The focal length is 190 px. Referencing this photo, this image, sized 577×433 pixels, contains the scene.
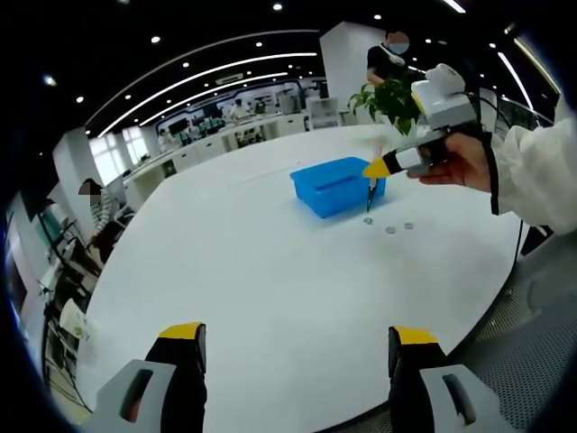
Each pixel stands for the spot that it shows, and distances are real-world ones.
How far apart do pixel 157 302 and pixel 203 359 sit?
0.24 metres

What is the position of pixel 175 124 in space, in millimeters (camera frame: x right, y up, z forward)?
(-3425, 3029, 3786)

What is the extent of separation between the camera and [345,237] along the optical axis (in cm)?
28.0

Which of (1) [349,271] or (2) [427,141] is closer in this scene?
(2) [427,141]

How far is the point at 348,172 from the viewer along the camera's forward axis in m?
0.42

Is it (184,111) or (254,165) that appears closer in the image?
(254,165)

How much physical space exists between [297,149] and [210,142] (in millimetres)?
2079

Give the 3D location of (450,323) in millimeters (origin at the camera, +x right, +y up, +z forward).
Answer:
(168, -99, 144)

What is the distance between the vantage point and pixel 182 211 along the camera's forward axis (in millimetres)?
462

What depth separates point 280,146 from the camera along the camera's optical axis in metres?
0.80

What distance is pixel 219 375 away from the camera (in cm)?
14.7

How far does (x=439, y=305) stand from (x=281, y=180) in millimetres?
441

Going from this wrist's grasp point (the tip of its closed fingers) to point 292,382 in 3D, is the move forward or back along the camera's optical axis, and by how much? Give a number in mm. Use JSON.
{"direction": "forward", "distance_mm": 23}

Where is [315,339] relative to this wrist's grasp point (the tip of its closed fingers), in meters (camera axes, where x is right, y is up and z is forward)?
(0.014, -0.048, 0.057)

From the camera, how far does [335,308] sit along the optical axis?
0.20m

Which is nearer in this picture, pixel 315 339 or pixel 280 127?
pixel 315 339

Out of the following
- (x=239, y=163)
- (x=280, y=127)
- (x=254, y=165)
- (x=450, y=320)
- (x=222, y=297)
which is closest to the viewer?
(x=450, y=320)

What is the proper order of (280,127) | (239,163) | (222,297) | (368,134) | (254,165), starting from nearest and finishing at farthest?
1. (222,297)
2. (254,165)
3. (239,163)
4. (368,134)
5. (280,127)

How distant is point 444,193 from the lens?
0.33 metres

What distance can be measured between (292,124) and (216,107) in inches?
133.30

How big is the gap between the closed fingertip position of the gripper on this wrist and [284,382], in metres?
0.09

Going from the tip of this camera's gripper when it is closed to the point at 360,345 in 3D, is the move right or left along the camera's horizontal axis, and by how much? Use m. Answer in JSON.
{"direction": "right", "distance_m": 0.057}

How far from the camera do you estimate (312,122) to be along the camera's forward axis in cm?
242.9

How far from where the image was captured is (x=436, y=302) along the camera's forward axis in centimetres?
16.9

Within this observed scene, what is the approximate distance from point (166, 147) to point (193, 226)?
558.8cm

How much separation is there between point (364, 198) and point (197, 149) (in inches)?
102.07

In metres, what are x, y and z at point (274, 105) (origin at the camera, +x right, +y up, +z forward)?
(-0.710, 3.719, 4.528)
